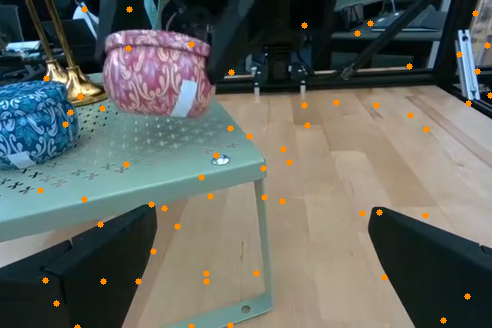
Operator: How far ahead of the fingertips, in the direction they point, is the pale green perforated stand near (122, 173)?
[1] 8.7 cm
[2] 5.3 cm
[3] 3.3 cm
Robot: 2
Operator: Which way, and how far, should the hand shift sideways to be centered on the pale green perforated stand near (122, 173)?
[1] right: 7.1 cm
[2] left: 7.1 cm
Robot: 2
